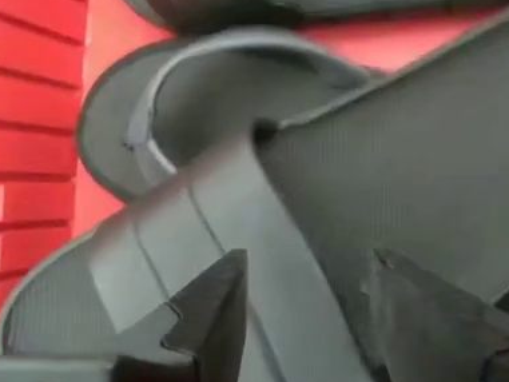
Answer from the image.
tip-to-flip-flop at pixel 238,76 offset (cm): left: 2.4, up: 3.5 and forward: 12.1
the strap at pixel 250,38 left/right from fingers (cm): left: 1.7
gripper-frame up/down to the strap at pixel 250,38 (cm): up: 5.3
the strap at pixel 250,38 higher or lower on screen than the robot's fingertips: higher
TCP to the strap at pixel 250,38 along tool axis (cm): 9.9
